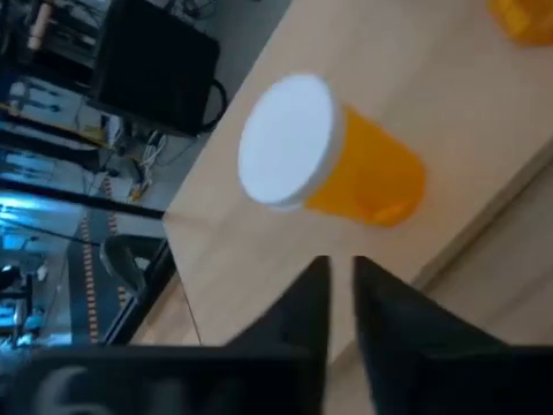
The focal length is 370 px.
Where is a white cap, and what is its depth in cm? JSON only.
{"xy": [292, 143], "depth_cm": 11.7}
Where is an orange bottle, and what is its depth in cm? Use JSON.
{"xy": [540, 22], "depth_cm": 12.7}
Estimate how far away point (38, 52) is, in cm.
262.8
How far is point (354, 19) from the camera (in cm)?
20.3
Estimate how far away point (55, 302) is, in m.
3.244
